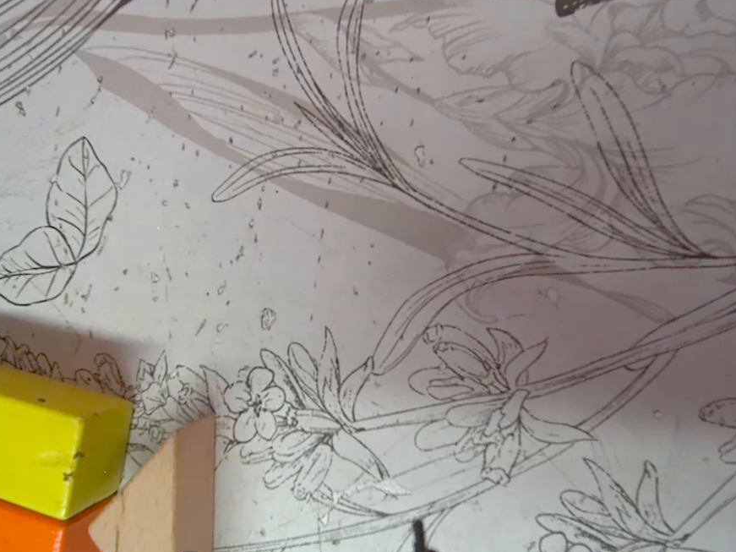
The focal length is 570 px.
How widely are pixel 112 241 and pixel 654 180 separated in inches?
6.90

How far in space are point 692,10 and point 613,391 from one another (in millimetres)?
105

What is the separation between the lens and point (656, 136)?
0.574 ft

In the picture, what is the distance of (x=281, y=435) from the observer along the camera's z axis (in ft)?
0.607

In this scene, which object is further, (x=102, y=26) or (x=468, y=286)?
(x=102, y=26)

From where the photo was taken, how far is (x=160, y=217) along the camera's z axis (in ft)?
0.636

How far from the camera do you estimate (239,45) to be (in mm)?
193

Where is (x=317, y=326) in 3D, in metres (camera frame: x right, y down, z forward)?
(-0.018, 0.015, 0.185)

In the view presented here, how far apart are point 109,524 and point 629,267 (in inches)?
6.52

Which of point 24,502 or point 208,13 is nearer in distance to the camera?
point 24,502

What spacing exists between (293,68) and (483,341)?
104 millimetres

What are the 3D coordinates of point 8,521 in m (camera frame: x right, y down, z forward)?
(-0.110, 0.070, 0.164)

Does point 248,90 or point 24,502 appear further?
point 248,90

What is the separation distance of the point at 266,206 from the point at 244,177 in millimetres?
13

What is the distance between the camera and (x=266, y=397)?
18.6cm

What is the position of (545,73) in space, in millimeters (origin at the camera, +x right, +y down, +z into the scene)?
(52, -57, 180)

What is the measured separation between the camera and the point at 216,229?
0.626ft

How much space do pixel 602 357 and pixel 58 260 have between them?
184 mm

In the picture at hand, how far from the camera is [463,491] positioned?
17.7cm

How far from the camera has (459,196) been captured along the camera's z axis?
0.595 feet

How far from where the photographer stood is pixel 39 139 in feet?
0.661
